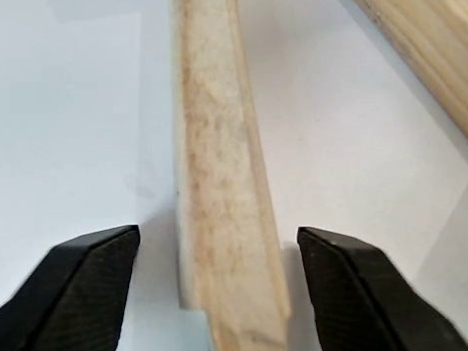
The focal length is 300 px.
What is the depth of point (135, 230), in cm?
9.1
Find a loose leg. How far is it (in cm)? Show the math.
Position in the image: (224, 194)
Endpoints: (178, 202), (267, 187)
Apparent span = sqrt((267 - 178)**2 + (202 - 187)**2) = 90 px
Actual span ~ 2.4 cm
Depth = focal length * actual span / apparent span = 300 * 2.4 / 90 = 8.0 cm
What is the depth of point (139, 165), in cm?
11.6
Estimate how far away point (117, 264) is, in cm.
8.1
